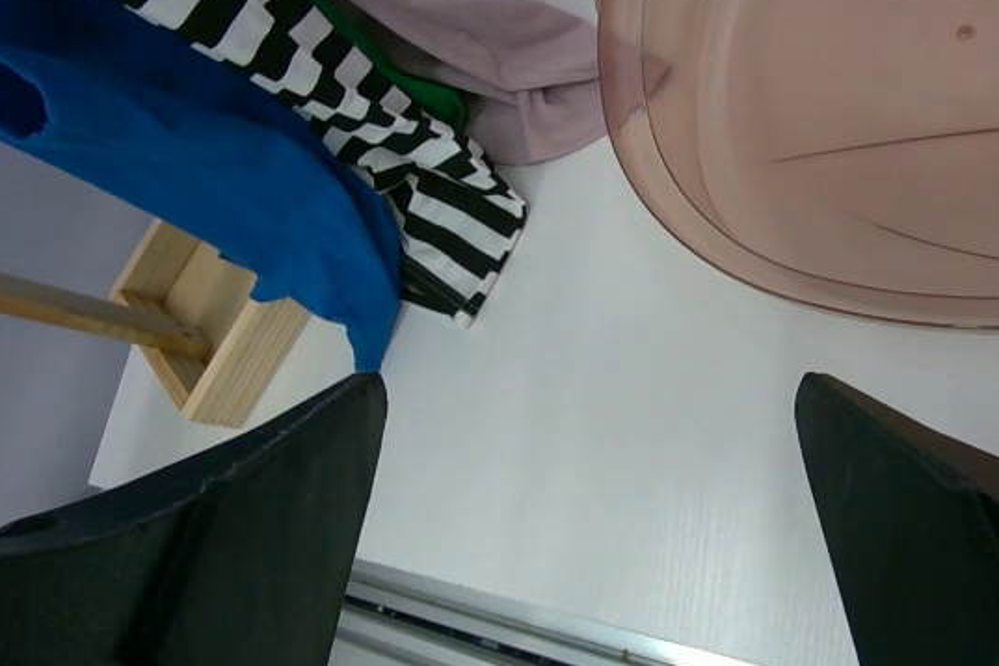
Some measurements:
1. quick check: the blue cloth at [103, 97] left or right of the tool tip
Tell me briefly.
The blue cloth lies to the gripper's left.
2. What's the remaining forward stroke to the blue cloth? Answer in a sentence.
Moving straight along its axis, the tool tip reaches the level of the blue cloth after 27.7 centimetres.
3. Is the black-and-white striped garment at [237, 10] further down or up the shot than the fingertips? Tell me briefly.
In the shot, the black-and-white striped garment at [237, 10] appears further up.
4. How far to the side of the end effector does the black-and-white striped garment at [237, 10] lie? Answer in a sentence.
With respect to the gripper tips, the lateral displacement of the black-and-white striped garment is 20.3 centimetres to the left.
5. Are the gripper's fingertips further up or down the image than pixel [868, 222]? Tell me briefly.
In the image, the gripper's fingertips appear further down.
